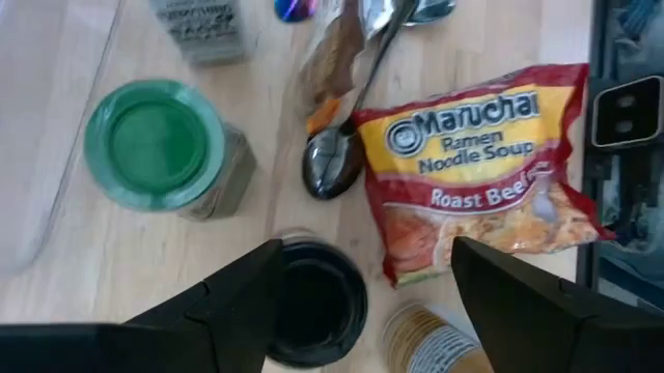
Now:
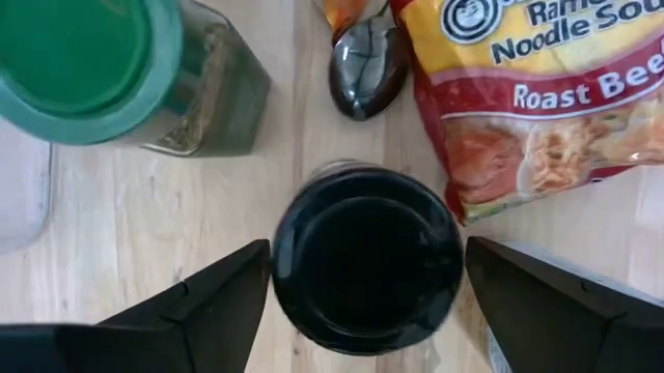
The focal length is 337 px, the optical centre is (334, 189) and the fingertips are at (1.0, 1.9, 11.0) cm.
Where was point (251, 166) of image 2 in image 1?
[231, 226]
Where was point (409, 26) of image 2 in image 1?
[363, 137]
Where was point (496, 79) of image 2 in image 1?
[420, 183]
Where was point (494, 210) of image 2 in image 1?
[418, 279]
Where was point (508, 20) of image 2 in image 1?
[429, 146]
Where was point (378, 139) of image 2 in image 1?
[334, 215]
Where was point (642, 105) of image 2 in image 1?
[512, 212]
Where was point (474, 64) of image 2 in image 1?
[406, 172]
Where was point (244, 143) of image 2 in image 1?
[232, 209]
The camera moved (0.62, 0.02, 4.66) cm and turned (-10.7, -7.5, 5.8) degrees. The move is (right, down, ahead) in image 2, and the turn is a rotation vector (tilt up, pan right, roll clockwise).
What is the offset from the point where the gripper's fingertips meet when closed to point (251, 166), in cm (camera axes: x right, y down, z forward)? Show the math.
Match in image 1: (231, 226)
Lens distortion: small
With the camera's turn undone = (231, 226) rotated by (10.7, 7.5, -5.8) degrees = (279, 170)
Disparity in x = 279 - 251 = 28 px
Pixels from centre = 279 - 334 = -55 px
Depth = (focal length * move right - pixels from centre * move ahead) / disparity = (337 * 0.62 - (-55) * 4.66) / 28 = (208.94 - (-256.3)) / 28 = 465.24 / 28 = 16.6 cm
Right of the camera = (x - centre x) * depth / focal length = (251 - 334) * 16.6 / 337 = -4.1 cm
Down from the camera = (y - centre y) * depth / focal length = (166 - 189) * 16.6 / 337 = -1.1 cm
From the fingertips = (right, down, depth) - fingertips = (-4.1, -1.1, 16.6) - (1.0, 1.9, 11.0) = (-5.1, -3.0, 5.6) cm
Between the fingers? no
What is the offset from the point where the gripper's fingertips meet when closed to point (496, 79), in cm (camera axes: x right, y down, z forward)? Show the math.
Match in image 1: (420, 183)
Lens distortion: small
With the camera's turn undone = (420, 183) rotated by (10.7, 7.5, -5.8) degrees = (467, 106)
Disparity in x = 467 - 496 = -29 px
Pixels from centre = 467 - 334 = 133 px
Depth = (focal length * move right - pixels from centre * move ahead) / disparity = (337 * 0.62 - 133 * 4.66) / (-29) = (208.94 - 619.78) / (-29) = -410.84 / (-29) = 14.2 cm
Right of the camera = (x - centre x) * depth / focal length = (496 - 334) * 14.2 / 337 = 6.8 cm
Down from the camera = (y - centre y) * depth / focal length = (79 - 189) * 14.2 / 337 = -4.6 cm
From the fingertips = (right, down, depth) - fingertips = (6.8, -4.6, 14.2) - (1.0, 1.9, 11.0) = (5.8, -6.5, 3.2) cm
Between the fingers? no
